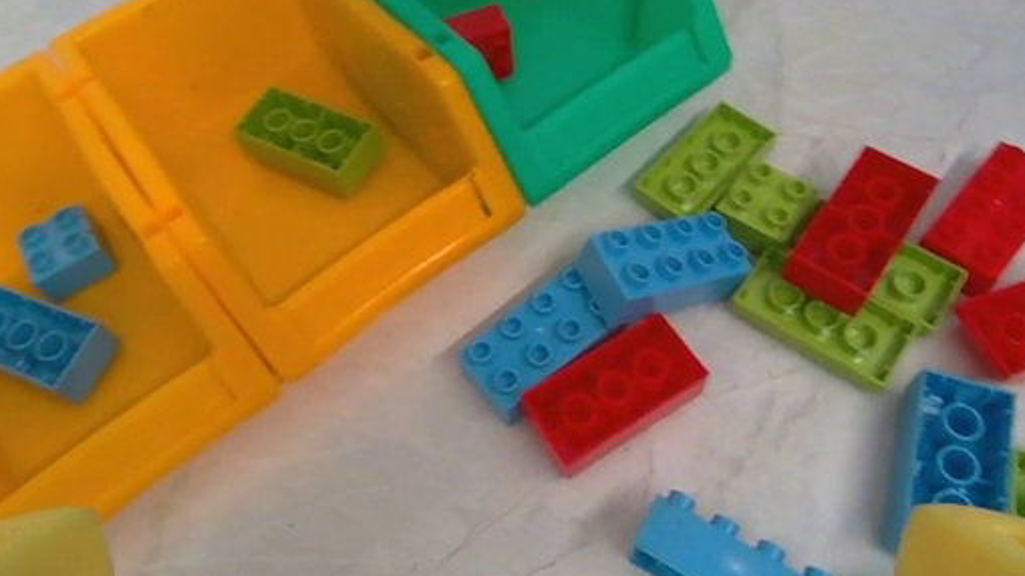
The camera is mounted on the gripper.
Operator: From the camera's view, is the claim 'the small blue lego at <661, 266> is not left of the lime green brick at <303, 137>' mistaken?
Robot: No.
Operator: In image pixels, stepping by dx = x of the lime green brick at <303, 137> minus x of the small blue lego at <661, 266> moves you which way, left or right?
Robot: Left.
